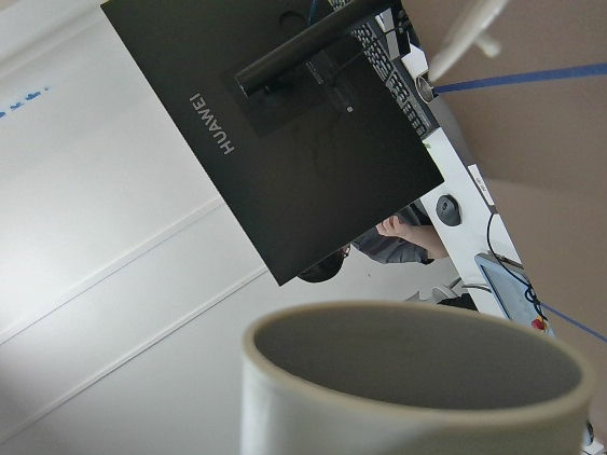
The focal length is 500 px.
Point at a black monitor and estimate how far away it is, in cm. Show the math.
Position in the image: (309, 161)
Edges: (190, 146), (355, 40)
Apparent span = √((355 - 190)² + (146 - 40)²) = 196 px
Real span ≈ 31.7 cm
Distance from the camera = focal length × real span / apparent span = 500 × 31.7 / 196 = 80.9 cm
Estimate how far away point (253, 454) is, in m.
0.104
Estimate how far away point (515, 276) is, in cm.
108.1
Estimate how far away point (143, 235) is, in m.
2.537
